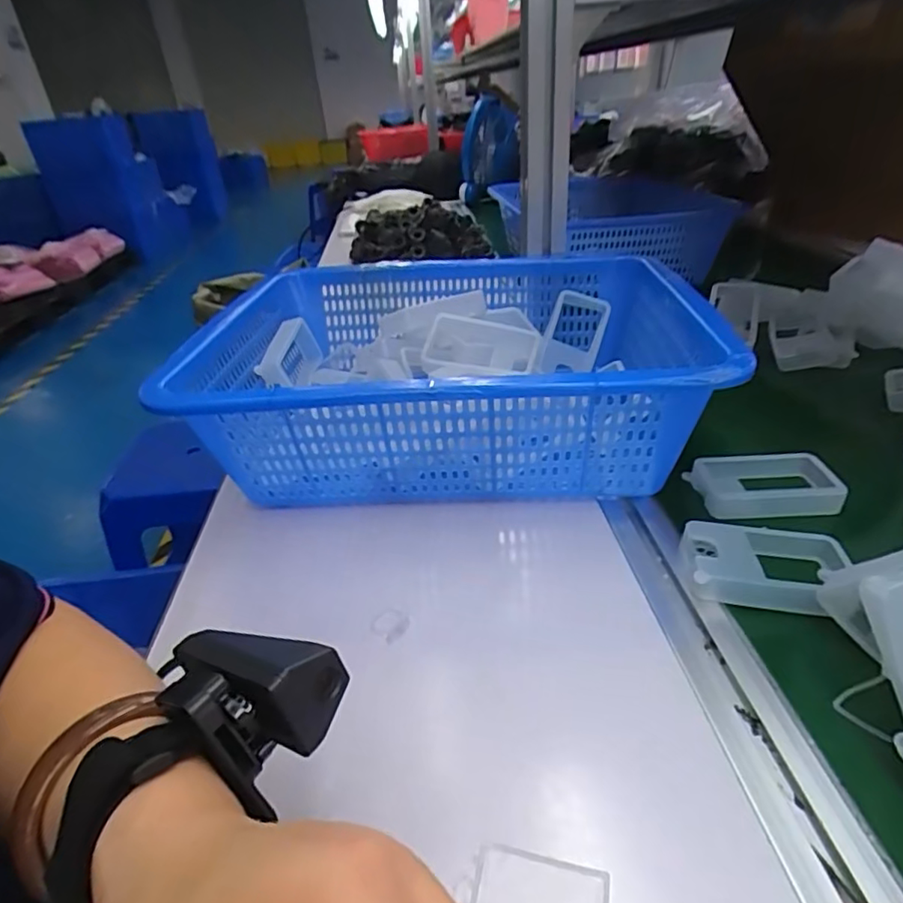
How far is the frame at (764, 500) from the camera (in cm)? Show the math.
Endpoints: (694, 489), (842, 482)
True span ~ 11.0 cm
Span in the image = sqrt((842 - 694)**2 + (489 - 482)**2) = 148 px
Focal length ~ 570 px
Depth = focal length * true span / span in the image = 570 * 11.0 / 148 = 42.4 cm
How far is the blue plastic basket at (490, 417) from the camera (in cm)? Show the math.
Endpoints: (139, 391), (752, 372)
True span ~ 52.8 cm
Span in the image = sqrt((752 - 139)**2 + (391 - 372)**2) = 613 px
Depth = focal length * true span / span in the image = 570 * 52.8 / 613 = 49.1 cm
